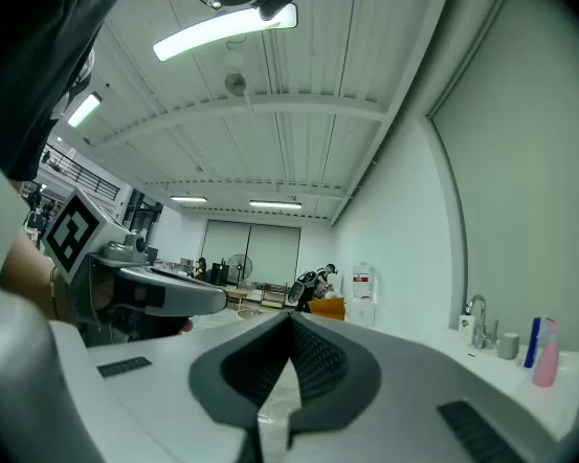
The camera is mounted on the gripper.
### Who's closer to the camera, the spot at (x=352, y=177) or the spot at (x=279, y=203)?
The spot at (x=352, y=177).

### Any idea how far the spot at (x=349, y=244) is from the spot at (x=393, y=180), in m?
Approx. 1.74 m.

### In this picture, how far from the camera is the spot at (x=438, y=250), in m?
Approx. 0.80 m.

